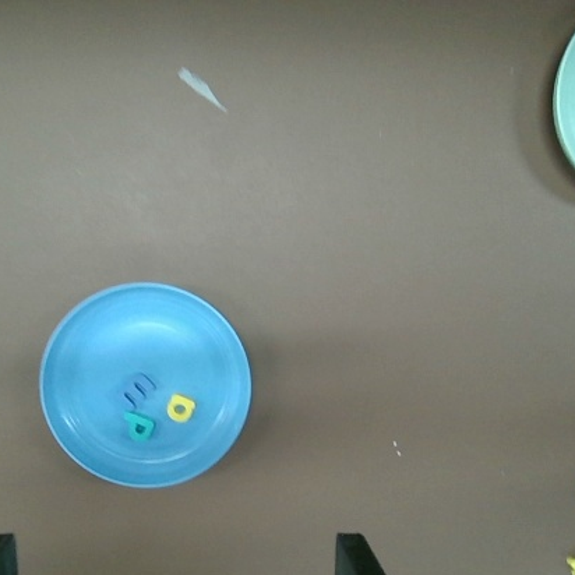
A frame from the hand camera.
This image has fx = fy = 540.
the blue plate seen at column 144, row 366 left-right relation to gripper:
Left.
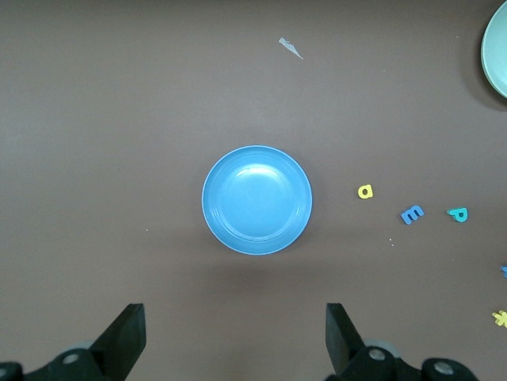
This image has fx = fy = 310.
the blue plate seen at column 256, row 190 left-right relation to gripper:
Right.
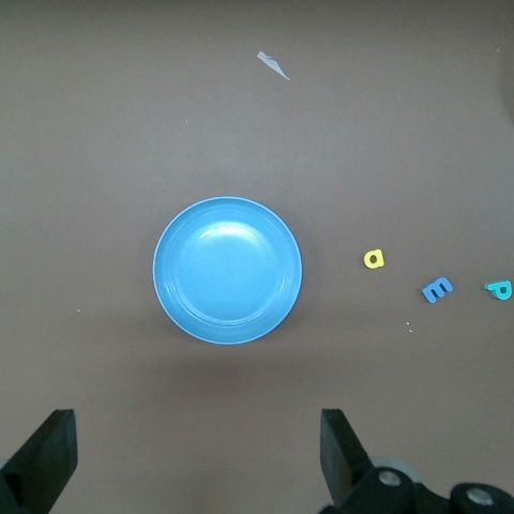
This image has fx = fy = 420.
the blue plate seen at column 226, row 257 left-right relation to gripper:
Right.
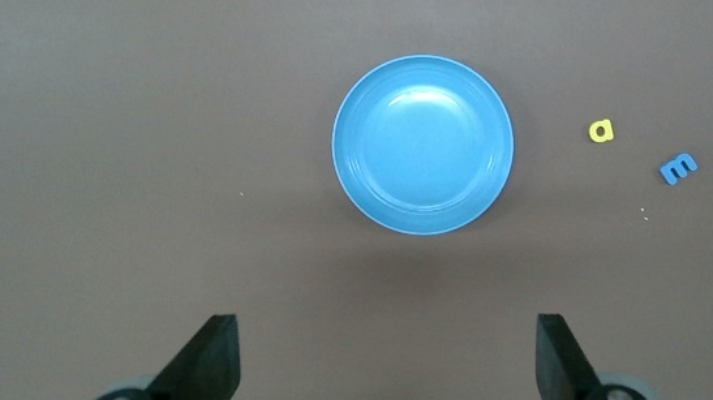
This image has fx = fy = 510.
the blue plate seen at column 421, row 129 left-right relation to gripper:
Right.
